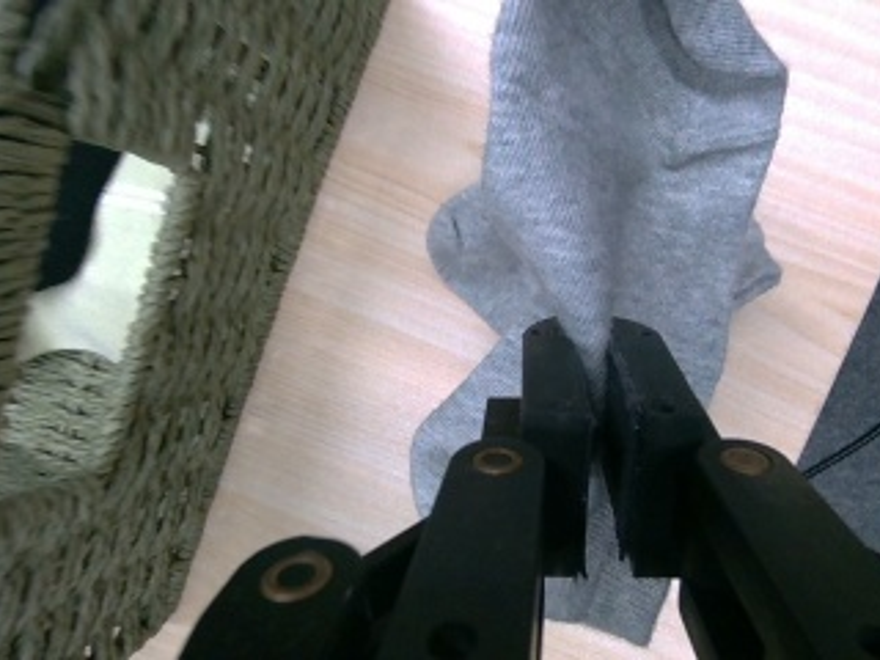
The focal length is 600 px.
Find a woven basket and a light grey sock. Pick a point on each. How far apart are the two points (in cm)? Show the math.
Woven basket: at (204, 86), depth: about 13.7 cm
Light grey sock: at (669, 243), depth: about 15.9 cm
Difference across the image: about 11.7 cm
Depth difference = 15.9 - 13.7 = 2.2 cm
Distance = sqrt(difference across the image^2 + depth difference^2) = sqrt(11.7^2 + 2.2^2) = 11.9 cm
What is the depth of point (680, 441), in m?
0.08
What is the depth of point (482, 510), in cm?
6.4
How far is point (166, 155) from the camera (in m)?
0.13
